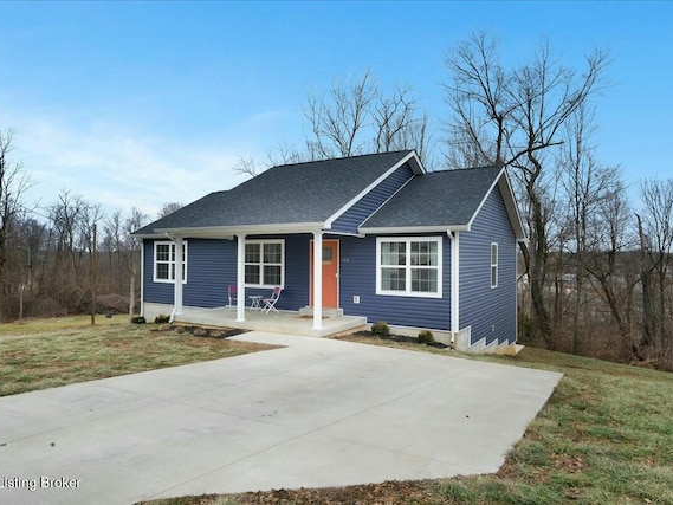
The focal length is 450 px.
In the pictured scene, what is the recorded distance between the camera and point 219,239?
14636 mm

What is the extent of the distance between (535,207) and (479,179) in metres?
10.1

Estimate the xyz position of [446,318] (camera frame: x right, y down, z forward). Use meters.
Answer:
(2.60, 1.57, 10.73)

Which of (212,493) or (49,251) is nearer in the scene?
(212,493)

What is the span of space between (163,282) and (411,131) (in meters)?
16.3

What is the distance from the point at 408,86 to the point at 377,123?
2536 millimetres

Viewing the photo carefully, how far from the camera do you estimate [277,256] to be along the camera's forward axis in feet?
44.0

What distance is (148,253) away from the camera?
52.6ft

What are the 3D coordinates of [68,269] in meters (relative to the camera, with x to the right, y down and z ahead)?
(-18.69, 1.15, 30.99)

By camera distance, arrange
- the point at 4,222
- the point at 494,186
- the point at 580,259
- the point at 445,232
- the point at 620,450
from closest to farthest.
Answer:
the point at 620,450
the point at 445,232
the point at 494,186
the point at 580,259
the point at 4,222

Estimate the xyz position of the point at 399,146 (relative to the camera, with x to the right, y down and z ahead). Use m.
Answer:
(3.48, -5.93, 25.19)

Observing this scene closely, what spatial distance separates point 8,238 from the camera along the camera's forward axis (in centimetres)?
2684

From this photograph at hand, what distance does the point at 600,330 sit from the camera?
69.4 feet

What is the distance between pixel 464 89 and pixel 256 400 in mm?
21258

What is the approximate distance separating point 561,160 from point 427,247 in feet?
50.5

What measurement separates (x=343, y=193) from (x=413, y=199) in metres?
2.00

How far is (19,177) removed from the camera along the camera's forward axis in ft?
88.2

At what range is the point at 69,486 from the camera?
10.3 feet

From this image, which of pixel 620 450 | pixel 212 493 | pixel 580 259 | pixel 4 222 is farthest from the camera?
pixel 4 222

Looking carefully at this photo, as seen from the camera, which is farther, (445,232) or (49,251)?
(49,251)

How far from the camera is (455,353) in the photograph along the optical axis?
9567mm

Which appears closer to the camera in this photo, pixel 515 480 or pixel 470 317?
pixel 515 480

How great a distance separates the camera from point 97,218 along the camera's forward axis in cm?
3382
